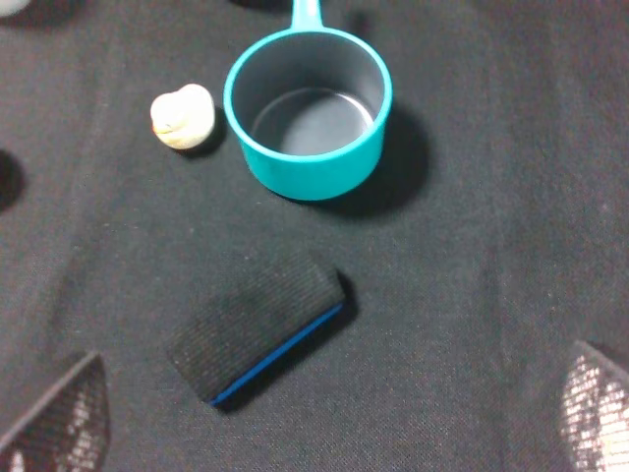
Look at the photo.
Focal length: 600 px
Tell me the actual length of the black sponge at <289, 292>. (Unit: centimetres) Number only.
11

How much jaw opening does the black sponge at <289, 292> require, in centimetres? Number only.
5

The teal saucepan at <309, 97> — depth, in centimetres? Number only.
47

